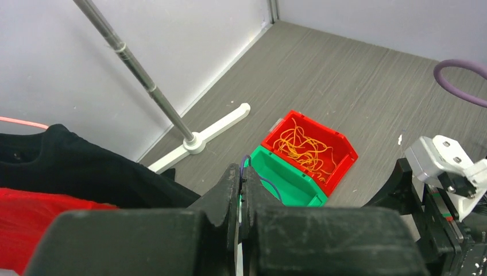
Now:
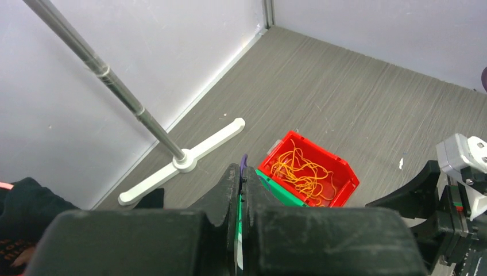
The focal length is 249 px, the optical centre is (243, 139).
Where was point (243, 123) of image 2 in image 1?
[248, 108]
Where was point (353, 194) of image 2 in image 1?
[352, 168]
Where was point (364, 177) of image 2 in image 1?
[364, 153]
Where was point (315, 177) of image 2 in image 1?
[316, 153]
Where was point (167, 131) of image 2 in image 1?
[180, 117]
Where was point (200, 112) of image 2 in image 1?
[209, 100]
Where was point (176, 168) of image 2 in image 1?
[186, 150]
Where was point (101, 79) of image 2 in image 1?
[118, 54]
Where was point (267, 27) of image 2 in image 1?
[272, 22]
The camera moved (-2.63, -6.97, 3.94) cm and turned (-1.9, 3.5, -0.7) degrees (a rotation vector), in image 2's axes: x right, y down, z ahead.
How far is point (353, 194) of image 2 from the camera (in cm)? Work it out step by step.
Match in image 1: (352, 168)
Lens distortion: small
Corrected for the turn = (352, 168) rotated by (1.9, -3.5, 0.7) degrees = (334, 160)
Disparity in y = 160 - 194 = -34 px
Pixels from centre = 160 - 139 = 21 px
Depth = (focal length · move down - pixels from centre · move ahead) / disparity = (249 · (-6.97) - 21 · 3.94) / (-34) = (-1735.53 - 82.74) / (-34) = -1818.27 / (-34) = 53.5 cm
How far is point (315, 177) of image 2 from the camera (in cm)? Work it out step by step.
Match in image 1: (316, 153)
Lens distortion: small
Corrected for the turn = (316, 153) rotated by (1.9, -3.5, 0.7) degrees = (300, 145)
Disparity in y = 145 - 177 = -32 px
Pixels from centre = 145 - 139 = 6 px
Depth = (focal length · move down - pixels from centre · move ahead) / disparity = (249 · (-6.97) - 6 · 3.94) / (-32) = (-1735.53 - 23.64) / (-32) = -1759.17 / (-32) = 55.0 cm
